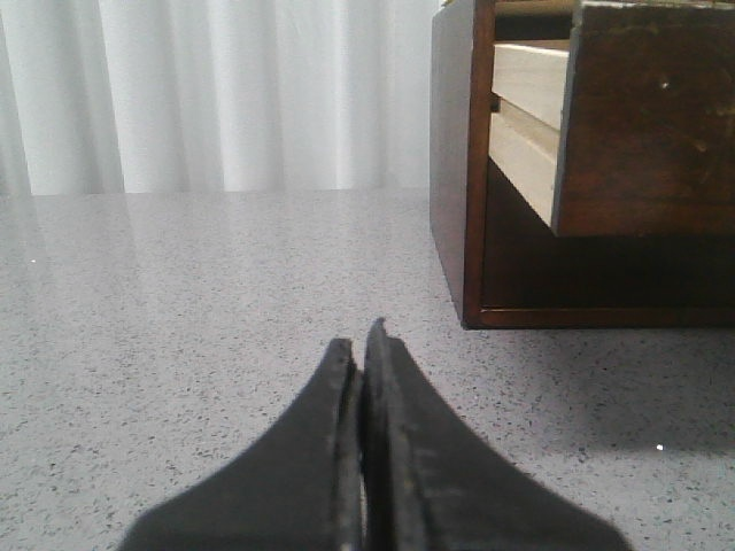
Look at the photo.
Input: Depth estimate for the point at [482, 129], please. (Unit: centimeters) A rough figure will do. Just the number.
Output: 33
Input: I need the actual distance from the point at [631, 55] to the point at [360, 327], not the on-screen one. (Unit: centimeters) A rough figure will do. Just the number.
Output: 25
Input: depth from camera for the point at [360, 327]
(Unit: centimeters) A rough figure will do. Just the number.
Output: 38
